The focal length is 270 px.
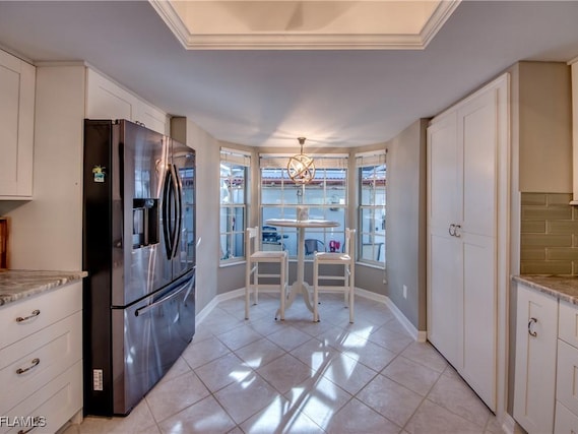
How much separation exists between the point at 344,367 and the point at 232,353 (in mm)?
987

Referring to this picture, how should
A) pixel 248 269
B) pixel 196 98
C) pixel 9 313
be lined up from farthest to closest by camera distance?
pixel 248 269
pixel 196 98
pixel 9 313

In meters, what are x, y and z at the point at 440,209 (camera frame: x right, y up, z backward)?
(1.32, 0.06, -2.28)

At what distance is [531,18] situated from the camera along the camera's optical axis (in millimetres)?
1150

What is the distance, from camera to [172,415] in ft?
5.58

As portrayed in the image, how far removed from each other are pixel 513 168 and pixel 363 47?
1.11 meters

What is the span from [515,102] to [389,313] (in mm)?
2532

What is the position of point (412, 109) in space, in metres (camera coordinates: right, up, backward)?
(1.08, 0.94, -2.29)

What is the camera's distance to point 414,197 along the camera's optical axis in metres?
2.66

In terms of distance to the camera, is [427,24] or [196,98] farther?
[196,98]

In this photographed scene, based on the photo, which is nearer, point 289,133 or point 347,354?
point 347,354

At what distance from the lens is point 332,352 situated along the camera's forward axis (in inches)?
93.9

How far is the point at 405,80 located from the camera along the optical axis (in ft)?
5.79

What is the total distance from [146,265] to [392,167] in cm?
289

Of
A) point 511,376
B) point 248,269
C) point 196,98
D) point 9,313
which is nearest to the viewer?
point 9,313

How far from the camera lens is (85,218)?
1664 millimetres

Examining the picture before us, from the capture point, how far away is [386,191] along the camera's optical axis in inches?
141

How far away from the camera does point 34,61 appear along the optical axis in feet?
5.58

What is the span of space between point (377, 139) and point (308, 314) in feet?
7.77

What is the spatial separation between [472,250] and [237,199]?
9.79ft

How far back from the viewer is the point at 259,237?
4043 millimetres

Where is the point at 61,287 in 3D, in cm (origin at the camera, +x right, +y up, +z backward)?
(-124, -38, -152)

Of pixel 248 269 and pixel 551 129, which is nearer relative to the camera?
pixel 551 129
